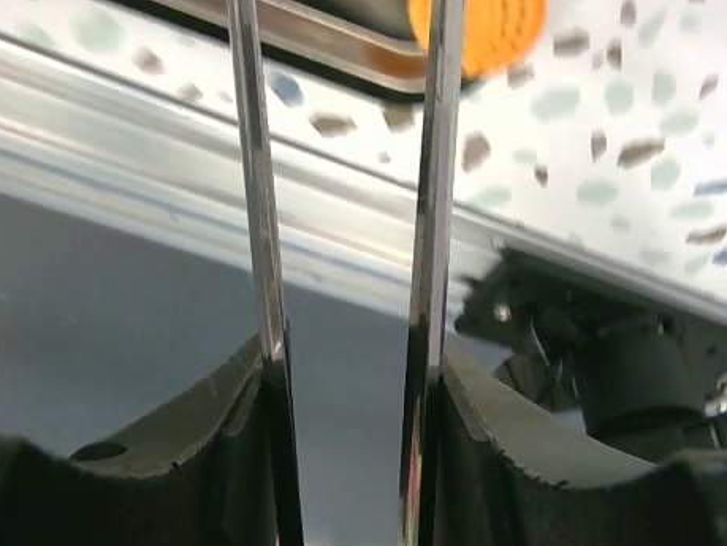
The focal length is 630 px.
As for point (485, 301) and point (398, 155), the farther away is point (485, 301).
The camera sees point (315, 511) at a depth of 23.7 inches.
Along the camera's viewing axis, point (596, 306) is 13.8 inches out.
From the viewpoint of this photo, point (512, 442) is 3.1 inches away.
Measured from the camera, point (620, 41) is 9.5 inches away.
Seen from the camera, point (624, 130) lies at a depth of 10.7 inches.
